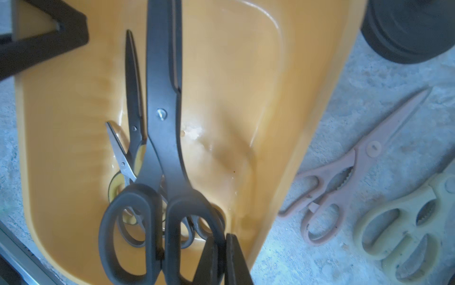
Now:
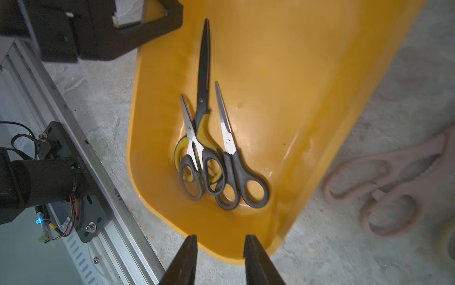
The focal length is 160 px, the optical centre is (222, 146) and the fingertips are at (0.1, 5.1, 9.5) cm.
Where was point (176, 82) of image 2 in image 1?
[97, 108]
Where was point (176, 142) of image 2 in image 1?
[108, 179]
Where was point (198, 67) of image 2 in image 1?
[125, 87]
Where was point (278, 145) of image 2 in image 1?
[228, 173]
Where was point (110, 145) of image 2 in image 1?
[4, 186]
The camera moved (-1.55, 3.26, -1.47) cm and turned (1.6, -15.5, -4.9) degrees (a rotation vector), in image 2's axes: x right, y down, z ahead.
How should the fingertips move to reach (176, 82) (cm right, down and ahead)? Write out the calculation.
In image 1: (97, 108)
Lens distortion: small, but non-square pixels can throw off triangulation
Depth by eye ≈ 18.4 cm
Right of the camera ≈ -5.4 cm
Down from the camera ≈ -6.9 cm
Offset = (right, down, depth) − fingertips = (-5.4, -6.9, 18.4) − (0.1, 5.1, 9.5) = (-5.5, -12.0, 8.9) cm
Between the fingers? no
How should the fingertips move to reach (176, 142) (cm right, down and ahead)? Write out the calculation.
In image 1: (108, 179)
Lens distortion: small, but non-square pixels can throw off triangulation
Depth by eye ≈ 21.1 cm
Right of the camera = (x − centre x) × depth / focal length = (176 − 222) × 21.1 / 160 = -6.1 cm
Down from the camera = (y − centre y) × depth / focal length = (142 − 146) × 21.1 / 160 = -0.5 cm
Offset = (right, down, depth) − fingertips = (-6.1, -0.5, 21.1) − (0.1, 5.1, 9.5) = (-6.2, -5.6, 11.6) cm
Between the fingers? no
